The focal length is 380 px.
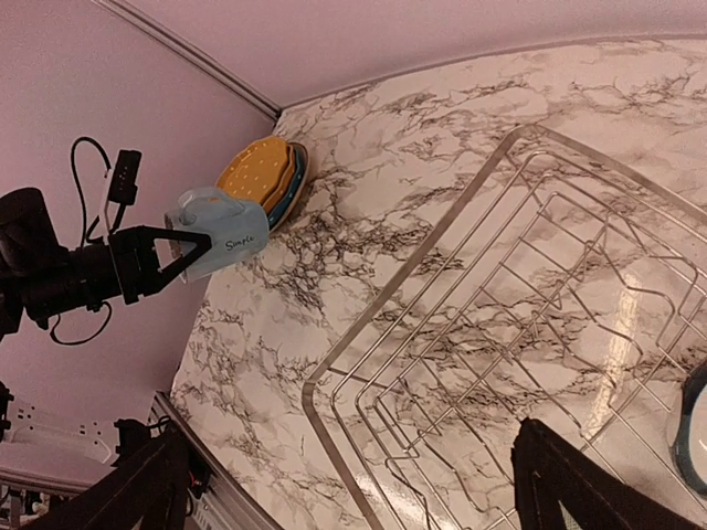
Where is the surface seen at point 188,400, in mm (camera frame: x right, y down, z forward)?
(-305, 270, 668)

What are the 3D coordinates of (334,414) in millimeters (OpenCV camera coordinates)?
(-12, 181, 429)

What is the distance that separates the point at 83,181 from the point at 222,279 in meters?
0.352

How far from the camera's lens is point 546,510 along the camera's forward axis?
0.243ft

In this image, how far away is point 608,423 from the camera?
0.238 m

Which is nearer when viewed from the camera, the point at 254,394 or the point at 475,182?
the point at 475,182

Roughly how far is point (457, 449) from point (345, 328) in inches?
8.14

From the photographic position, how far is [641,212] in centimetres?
27.4

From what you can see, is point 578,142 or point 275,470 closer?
point 578,142

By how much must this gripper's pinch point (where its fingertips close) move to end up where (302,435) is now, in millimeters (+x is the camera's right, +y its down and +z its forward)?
(-55, 169, 356)

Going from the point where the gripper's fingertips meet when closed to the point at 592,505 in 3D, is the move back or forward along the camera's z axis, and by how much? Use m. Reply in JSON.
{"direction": "back", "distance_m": 0.041}

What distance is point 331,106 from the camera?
69.4cm

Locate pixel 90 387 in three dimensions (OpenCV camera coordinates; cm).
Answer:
(-53.7, 26.4, 65.1)

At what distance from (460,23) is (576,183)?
0.301 meters

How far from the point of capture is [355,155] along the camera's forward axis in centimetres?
58.6

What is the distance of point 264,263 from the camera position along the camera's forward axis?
0.643 metres

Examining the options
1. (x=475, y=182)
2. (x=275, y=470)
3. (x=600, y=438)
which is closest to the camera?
(x=600, y=438)

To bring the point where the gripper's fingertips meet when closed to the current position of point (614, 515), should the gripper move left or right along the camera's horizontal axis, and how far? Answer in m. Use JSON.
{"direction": "right", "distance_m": 0.048}

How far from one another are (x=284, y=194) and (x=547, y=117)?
400 mm

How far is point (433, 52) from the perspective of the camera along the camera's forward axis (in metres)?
0.534

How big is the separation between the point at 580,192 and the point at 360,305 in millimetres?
284

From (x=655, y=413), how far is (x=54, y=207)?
91.3cm

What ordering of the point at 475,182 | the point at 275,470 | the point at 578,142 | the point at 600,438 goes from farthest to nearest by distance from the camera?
the point at 275,470, the point at 475,182, the point at 578,142, the point at 600,438

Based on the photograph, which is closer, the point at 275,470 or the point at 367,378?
the point at 367,378

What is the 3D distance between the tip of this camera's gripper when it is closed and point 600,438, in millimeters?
268

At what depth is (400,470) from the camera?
0.346 m

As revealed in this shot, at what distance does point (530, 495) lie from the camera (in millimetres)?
79
